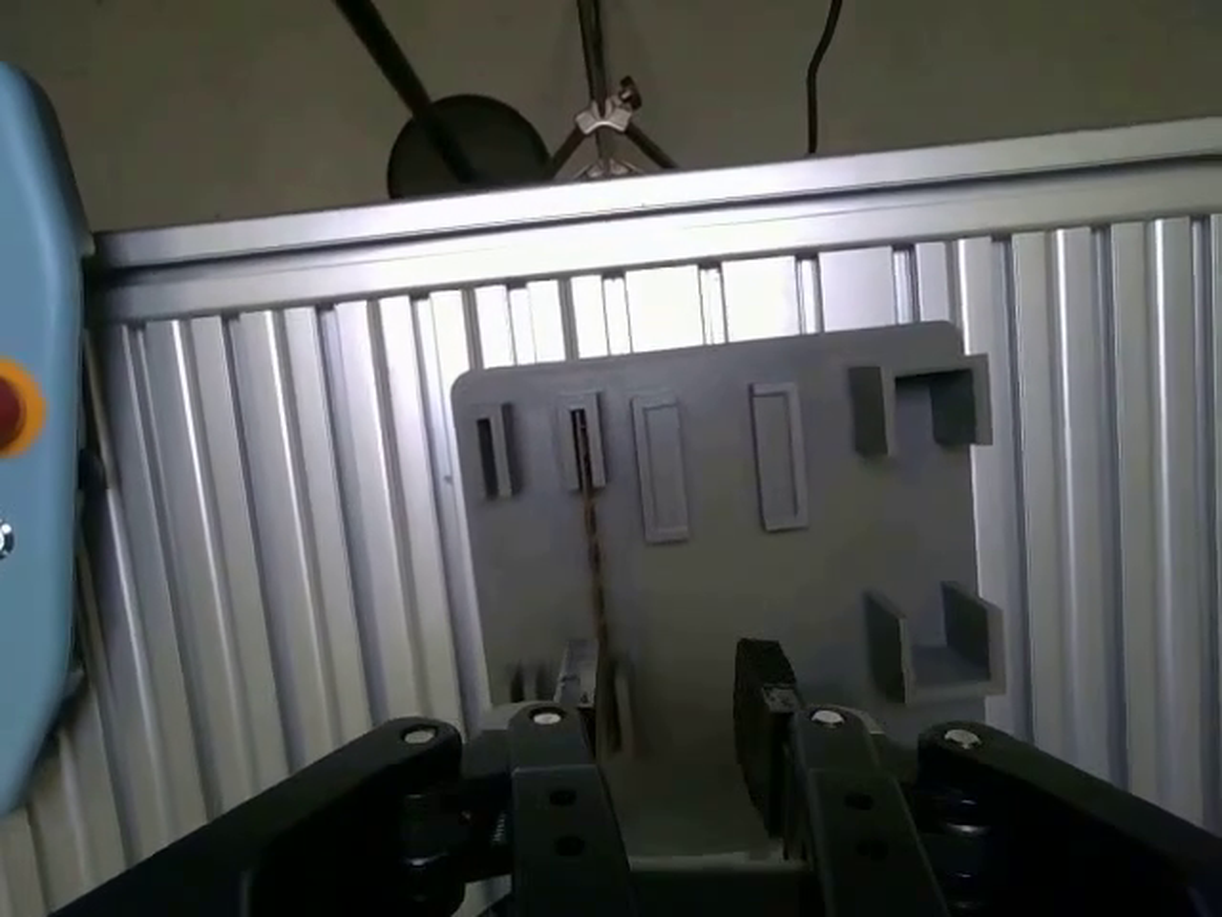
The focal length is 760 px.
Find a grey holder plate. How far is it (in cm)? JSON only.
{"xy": [783, 478], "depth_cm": 30.0}
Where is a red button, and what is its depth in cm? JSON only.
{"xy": [10, 400], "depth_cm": 26.8}
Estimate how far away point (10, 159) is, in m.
0.26
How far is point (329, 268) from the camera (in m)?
0.31
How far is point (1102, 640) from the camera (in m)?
0.32
